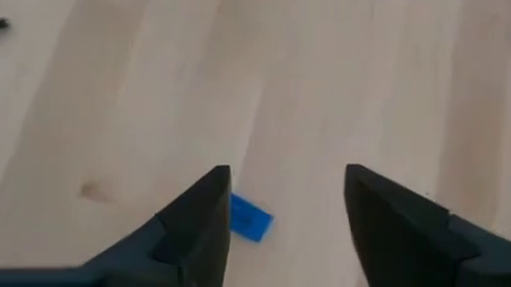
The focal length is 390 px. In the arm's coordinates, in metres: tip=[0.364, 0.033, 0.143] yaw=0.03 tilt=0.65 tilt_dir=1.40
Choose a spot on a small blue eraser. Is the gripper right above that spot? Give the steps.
Small blue eraser: pixel (251, 215)
Spot straight below the gripper: (232, 212)
Offset right in the image ≈ 0.012 m
Offset up in the image ≈ -0.002 m
Image right, in the arm's axes = (cos(yaw), sin(yaw)) = (cos(0.03), sin(0.03)) = (1.000, 0.030)
Image up, in the arm's axes = (-sin(yaw), cos(yaw)) = (-0.030, 1.000)
Move = offset right × image right + offset up × image up = 0.012 × (1.000, 0.030) + (-0.002) × (-0.030, 1.000) = (0.012, -0.002) m
New position = tip + move = (0.364, 0.033) + (0.012, -0.002) = (0.376, 0.031) m
Length of the move = √(0.012² + (-0.002)²) = 0.012 m
Lined up (within 0.02 m)? 0.012 < 0.02, so yes
